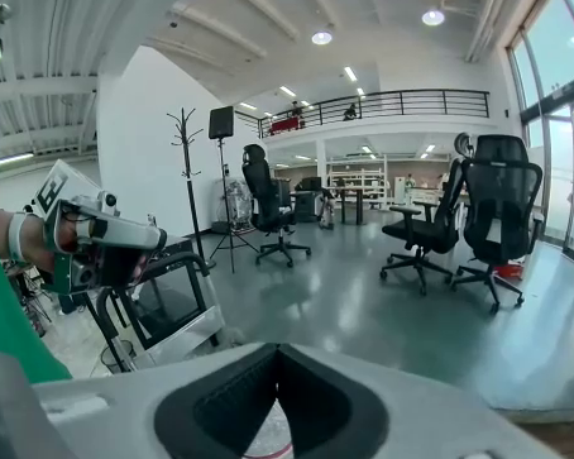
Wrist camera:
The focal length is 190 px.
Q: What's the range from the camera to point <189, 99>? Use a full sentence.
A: Point <189, 99> lies at roughly 302.2cm from the camera.
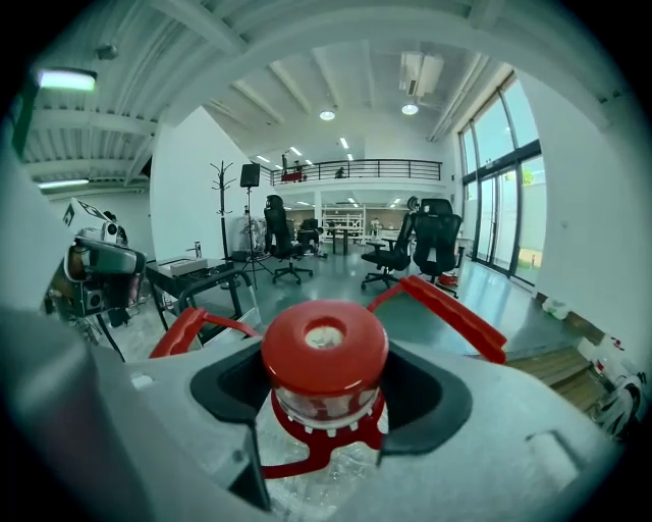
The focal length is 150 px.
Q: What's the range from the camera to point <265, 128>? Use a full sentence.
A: Point <265, 128> lies at roughly 520.9cm from the camera.
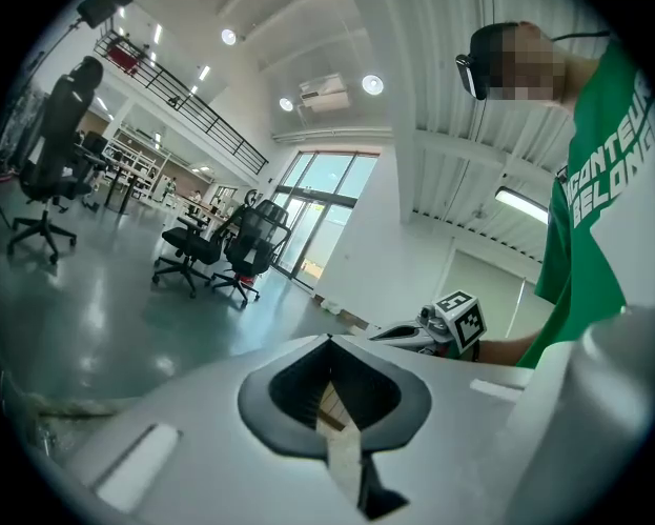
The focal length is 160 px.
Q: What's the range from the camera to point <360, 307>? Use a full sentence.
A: Point <360, 307> lies at roughly 313.0cm from the camera.
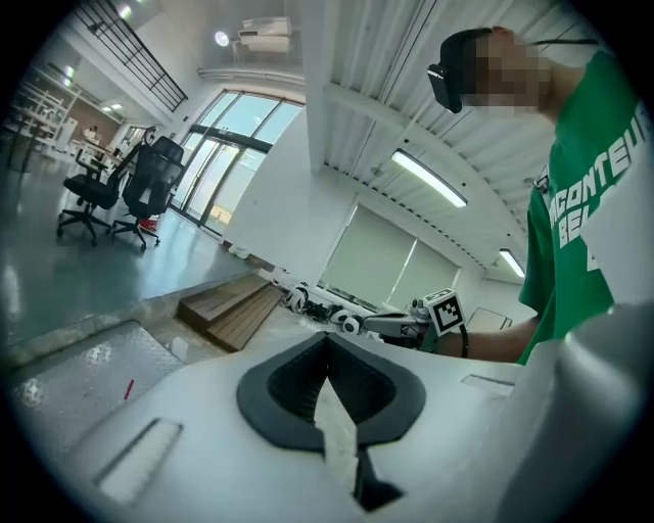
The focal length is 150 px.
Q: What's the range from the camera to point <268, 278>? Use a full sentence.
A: Point <268, 278> lies at roughly 300.5cm from the camera.
